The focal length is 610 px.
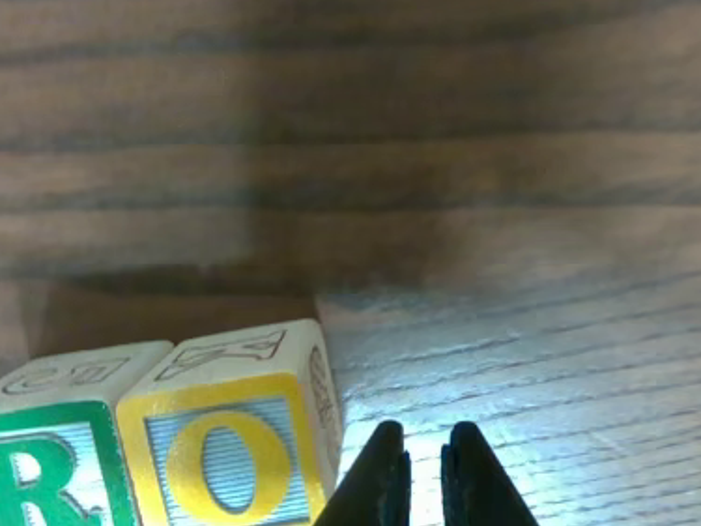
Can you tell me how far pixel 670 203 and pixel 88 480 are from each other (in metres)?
0.116

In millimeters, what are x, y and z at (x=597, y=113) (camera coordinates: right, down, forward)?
(49, -30, 114)

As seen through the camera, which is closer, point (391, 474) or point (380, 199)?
point (391, 474)

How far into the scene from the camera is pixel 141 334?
12.9 centimetres

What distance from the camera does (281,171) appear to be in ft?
0.396

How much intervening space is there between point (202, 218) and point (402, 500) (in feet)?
0.220

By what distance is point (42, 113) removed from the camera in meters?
0.122

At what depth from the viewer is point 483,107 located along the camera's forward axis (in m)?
0.116

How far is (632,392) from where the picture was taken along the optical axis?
0.124m

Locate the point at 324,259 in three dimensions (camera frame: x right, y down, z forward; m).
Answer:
(-0.005, -0.001, 0.123)

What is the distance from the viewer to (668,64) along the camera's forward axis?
112 millimetres

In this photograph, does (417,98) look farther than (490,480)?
Yes

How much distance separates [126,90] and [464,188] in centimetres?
6.8

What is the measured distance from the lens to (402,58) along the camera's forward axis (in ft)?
0.378

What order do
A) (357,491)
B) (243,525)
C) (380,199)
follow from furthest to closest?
1. (380,199)
2. (243,525)
3. (357,491)

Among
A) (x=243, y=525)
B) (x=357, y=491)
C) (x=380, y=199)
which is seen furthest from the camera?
(x=380, y=199)

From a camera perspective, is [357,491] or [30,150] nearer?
[357,491]

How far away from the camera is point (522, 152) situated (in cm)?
11.7

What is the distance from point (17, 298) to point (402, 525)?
9.0 centimetres

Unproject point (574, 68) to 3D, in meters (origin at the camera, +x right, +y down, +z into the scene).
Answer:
(0.044, -0.038, 0.113)

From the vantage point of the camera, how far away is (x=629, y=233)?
11.8 centimetres

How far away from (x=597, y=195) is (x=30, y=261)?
0.113 meters

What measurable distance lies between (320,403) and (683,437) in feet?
0.263
